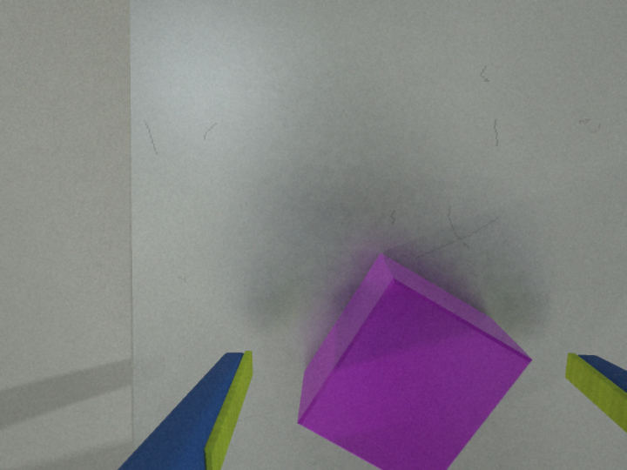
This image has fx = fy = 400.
farther object (the block at [407, 372] | the surface at [307, 218]): surface at [307, 218]
the surface at [467, 6] depth from viewpoint (inches): 4
viewer distance to the surface at [377, 287] (inches): 4
more remote of the surface at [339, 48] and the surface at [61, 317]: surface at [61, 317]
the surface at [572, 427] depth (inches): 5
measured depth of the surface at [179, 24] (inches): 4
